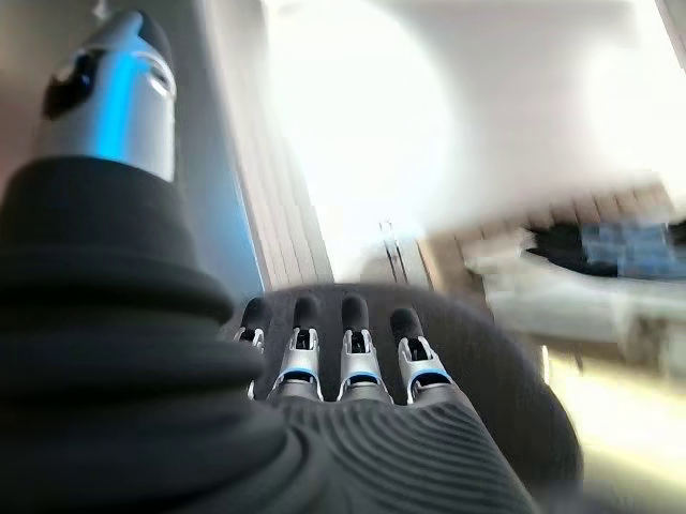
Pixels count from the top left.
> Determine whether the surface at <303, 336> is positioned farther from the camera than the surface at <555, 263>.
No.
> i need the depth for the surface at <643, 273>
About 15.9 cm.
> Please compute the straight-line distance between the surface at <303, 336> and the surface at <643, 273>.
About 16.3 cm.
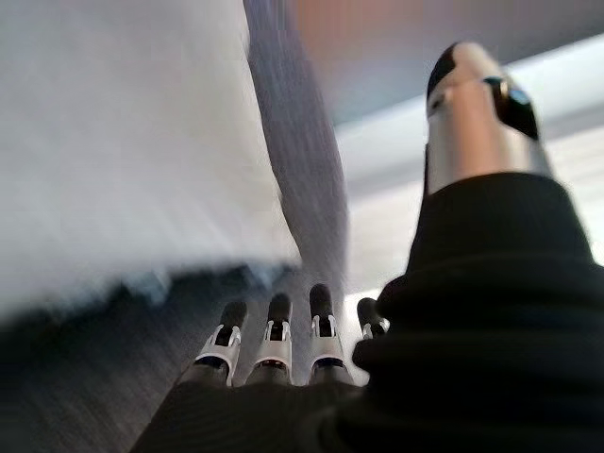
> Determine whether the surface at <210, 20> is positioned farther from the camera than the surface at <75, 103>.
Yes.
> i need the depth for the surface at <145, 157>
About 25.3 cm.
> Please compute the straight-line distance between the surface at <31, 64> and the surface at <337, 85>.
About 51.0 cm.
